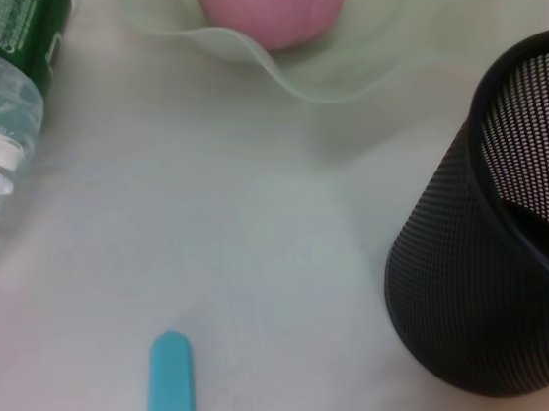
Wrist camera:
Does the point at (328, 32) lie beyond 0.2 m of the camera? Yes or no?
yes
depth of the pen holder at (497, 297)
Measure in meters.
0.155 m
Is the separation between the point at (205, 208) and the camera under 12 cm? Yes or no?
no
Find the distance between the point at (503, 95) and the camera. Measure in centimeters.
17.0 cm
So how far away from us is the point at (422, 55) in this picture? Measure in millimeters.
285 mm
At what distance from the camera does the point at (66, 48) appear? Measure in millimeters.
280 mm
